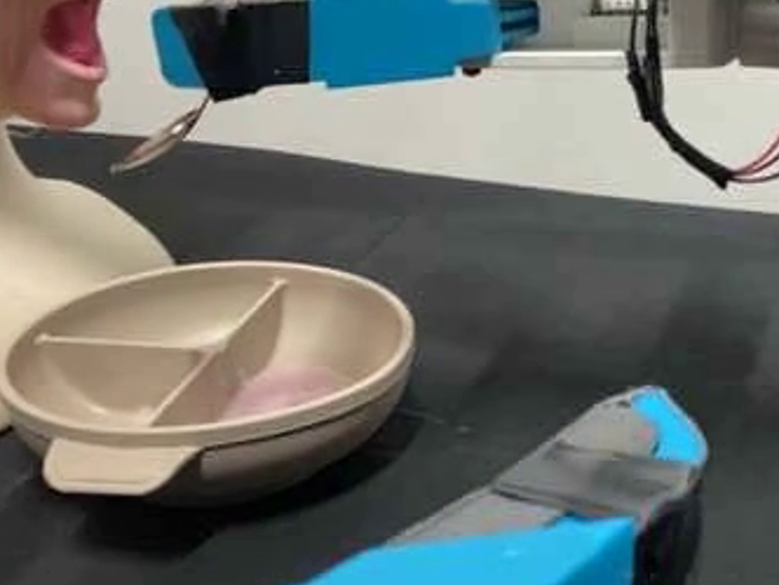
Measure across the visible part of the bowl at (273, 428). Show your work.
Physical size ≈ 16.7 cm
Opposite edges: (1, 384), (404, 384)
Apparent size = 404 − 1 = 403 px
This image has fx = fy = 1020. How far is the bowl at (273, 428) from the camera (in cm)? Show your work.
Depth = focal length × physical size / apparent size = 1020 × 16.7 / 403 = 42.3 cm
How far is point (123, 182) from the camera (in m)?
0.78
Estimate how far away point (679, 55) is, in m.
0.37
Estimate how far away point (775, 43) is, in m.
0.36
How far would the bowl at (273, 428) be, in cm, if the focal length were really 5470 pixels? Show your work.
Depth = focal length × physical size / apparent size = 5470 × 16.7 / 403 = 226.7 cm
